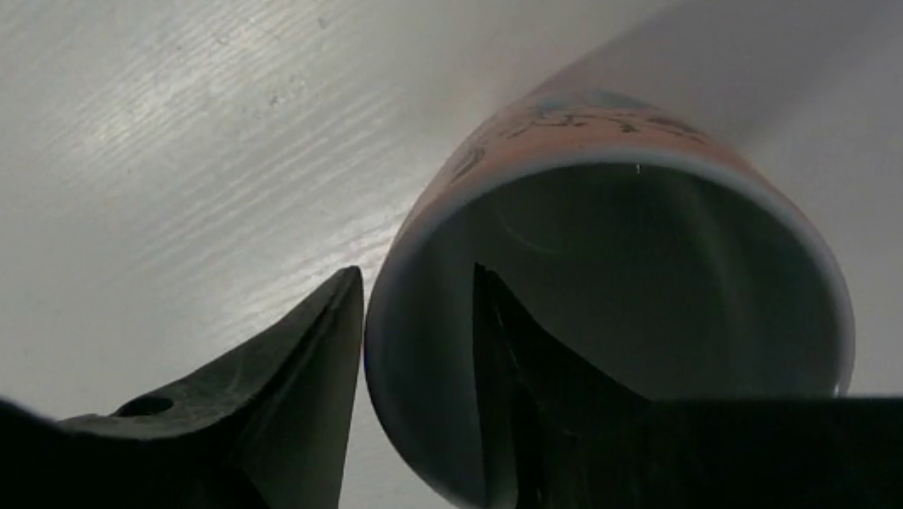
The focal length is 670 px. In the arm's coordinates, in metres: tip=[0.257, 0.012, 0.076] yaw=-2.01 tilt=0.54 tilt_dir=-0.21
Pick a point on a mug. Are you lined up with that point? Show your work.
Mug: pixel (638, 237)
Where the gripper would land: (414, 287)
Offset right in the image: about 0.057 m
Offset up in the image: about -0.008 m, ignoring height (the point only appears above the landing spot because of the viewpoint)
Image right, in the arm's axes = (cos(yaw), sin(yaw)) = (cos(-2.01), sin(-2.01)) = (-0.425, -0.905)
Image up, in the arm's axes = (-sin(yaw), cos(yaw)) = (0.905, -0.425)
Move = offset right * image right + offset up * image up = 0.057 * (-0.425, -0.905) + (-0.008) * (0.905, -0.425) = (-0.031, -0.048) m
New position = tip + move = (0.257, 0.012) + (-0.031, -0.048) = (0.226, -0.036) m
Length of the move = sqrt((-0.031)^2 + (-0.048)^2) = 0.057 m
Lined up (within 0.02 m)? 0.057 >= 0.02, so no
